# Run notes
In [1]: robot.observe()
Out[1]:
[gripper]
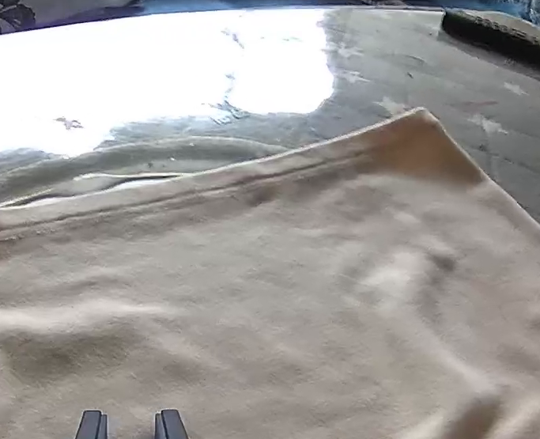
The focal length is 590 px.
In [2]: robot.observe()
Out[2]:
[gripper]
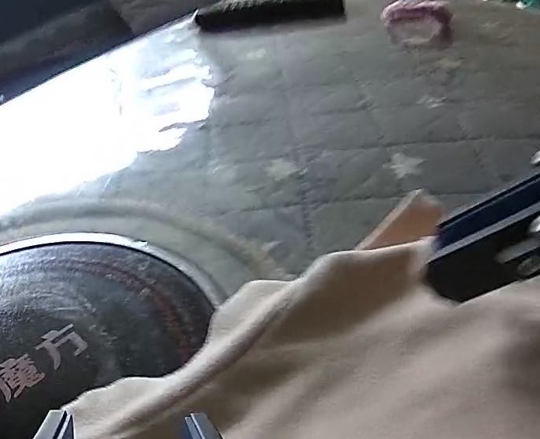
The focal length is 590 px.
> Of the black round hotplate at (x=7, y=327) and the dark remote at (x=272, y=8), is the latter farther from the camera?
Yes.
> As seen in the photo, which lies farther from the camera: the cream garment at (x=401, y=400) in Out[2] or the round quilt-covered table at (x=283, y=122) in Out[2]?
The round quilt-covered table.
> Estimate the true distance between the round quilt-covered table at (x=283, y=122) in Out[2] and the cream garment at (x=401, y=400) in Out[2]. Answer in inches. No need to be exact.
10 inches.
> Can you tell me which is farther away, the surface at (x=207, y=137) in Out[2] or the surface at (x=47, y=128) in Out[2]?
The surface at (x=47, y=128) in Out[2].
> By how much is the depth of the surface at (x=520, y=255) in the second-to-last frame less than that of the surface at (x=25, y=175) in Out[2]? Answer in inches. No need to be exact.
5 inches.
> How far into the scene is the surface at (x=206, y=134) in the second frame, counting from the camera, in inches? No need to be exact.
15 inches.
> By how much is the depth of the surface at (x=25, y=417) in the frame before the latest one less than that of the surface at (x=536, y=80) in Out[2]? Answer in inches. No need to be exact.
10 inches.
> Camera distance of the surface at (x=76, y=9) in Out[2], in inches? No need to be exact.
71 inches.
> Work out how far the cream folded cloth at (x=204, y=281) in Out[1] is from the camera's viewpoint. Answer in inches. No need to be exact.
9 inches.
